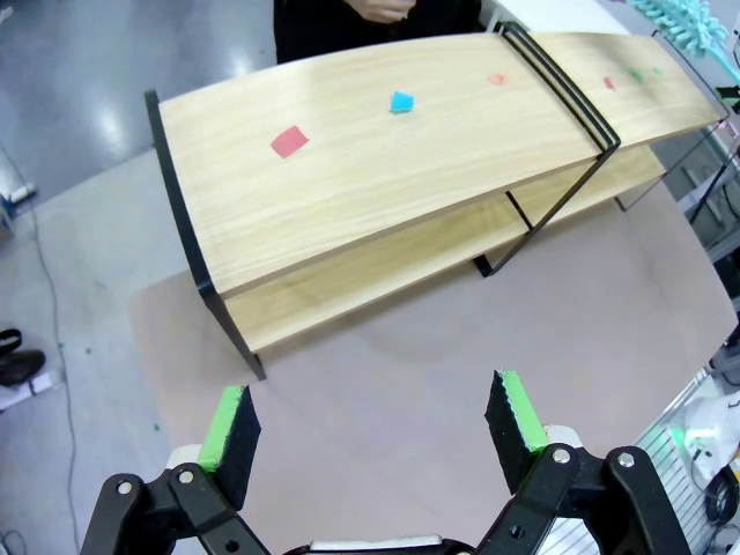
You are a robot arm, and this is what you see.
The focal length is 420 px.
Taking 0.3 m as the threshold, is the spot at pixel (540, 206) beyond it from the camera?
yep
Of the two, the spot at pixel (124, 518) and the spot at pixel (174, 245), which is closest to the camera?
spot at pixel (124, 518)
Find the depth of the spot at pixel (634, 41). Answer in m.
0.517
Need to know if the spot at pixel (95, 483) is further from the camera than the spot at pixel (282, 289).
yep
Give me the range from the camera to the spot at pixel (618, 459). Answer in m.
0.085
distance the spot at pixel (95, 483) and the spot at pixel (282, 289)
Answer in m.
1.266
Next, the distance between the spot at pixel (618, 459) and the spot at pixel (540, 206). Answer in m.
0.539
